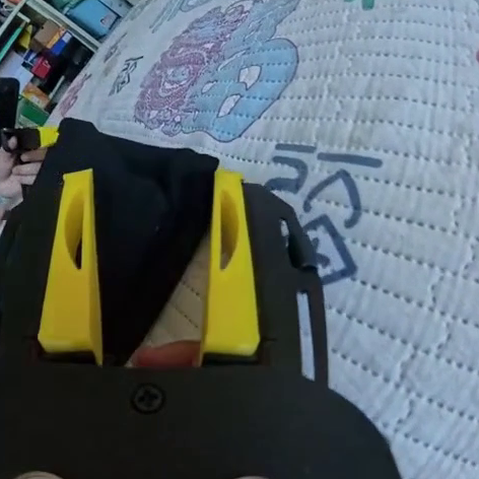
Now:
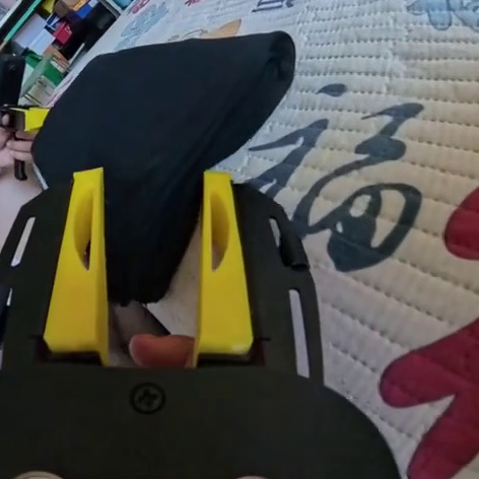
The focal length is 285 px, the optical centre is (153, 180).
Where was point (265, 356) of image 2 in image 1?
on the gripper
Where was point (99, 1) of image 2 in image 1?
[73, 35]
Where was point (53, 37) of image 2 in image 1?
[31, 73]
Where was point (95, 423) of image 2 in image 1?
on the gripper
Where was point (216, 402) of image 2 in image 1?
on the gripper
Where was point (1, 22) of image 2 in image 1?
out of view
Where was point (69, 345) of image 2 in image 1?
on the gripper
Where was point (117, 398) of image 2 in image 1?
on the gripper
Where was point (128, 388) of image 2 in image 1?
on the gripper
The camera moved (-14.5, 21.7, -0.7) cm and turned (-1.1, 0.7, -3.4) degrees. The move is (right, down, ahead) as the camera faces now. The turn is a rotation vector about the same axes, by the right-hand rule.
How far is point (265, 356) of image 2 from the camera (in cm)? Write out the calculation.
In image 1: it moves with the camera, so can't triangulate
Depth by eye ≈ 5.5 cm
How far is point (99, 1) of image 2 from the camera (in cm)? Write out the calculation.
In image 1: (73, 35)
Lens distortion: too large to triangulate
Depth by eye ≈ 191.6 cm
